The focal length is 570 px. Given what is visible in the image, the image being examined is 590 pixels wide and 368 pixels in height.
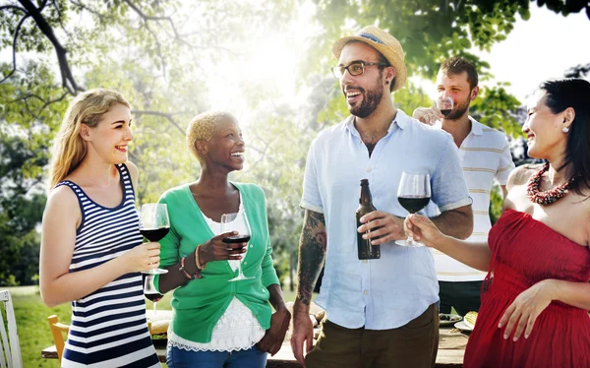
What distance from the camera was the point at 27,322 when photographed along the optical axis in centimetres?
1252

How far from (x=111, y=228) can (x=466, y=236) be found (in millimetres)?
1683

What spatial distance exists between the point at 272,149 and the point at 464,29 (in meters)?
4.72

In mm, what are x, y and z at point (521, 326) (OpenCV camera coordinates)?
(925, 580, 2326)

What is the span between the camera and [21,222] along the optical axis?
66.2ft

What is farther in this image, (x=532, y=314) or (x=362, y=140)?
(x=362, y=140)

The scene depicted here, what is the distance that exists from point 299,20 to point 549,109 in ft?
30.9

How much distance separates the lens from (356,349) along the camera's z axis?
2719mm

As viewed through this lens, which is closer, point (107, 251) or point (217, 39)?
point (107, 251)

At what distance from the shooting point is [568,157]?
2408 millimetres

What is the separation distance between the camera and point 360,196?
2721 millimetres

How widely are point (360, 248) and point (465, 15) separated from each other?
16.2ft

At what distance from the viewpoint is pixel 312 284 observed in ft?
9.61

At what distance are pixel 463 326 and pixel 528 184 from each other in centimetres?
128

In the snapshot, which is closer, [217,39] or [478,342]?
[478,342]

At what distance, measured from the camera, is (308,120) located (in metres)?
26.6

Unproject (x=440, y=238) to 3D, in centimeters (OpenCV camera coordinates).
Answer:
(65, 24, 255)

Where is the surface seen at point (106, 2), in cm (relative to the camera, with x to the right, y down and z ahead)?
(-396, -382, 1200)

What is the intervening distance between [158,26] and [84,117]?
33.8 feet

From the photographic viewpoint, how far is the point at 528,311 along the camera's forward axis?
229 centimetres

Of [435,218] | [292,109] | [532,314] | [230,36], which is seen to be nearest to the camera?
[532,314]

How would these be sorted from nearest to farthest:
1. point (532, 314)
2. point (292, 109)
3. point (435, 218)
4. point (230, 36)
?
point (532, 314) → point (435, 218) → point (230, 36) → point (292, 109)

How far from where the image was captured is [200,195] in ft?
9.53
